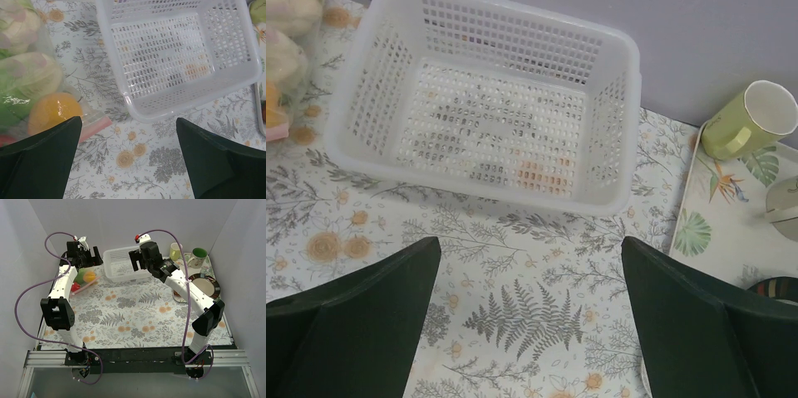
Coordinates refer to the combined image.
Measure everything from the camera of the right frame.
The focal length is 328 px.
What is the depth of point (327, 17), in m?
0.497
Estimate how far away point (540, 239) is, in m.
0.457
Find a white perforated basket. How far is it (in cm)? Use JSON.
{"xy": [491, 116], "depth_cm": 49.6}
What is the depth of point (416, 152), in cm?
46.4
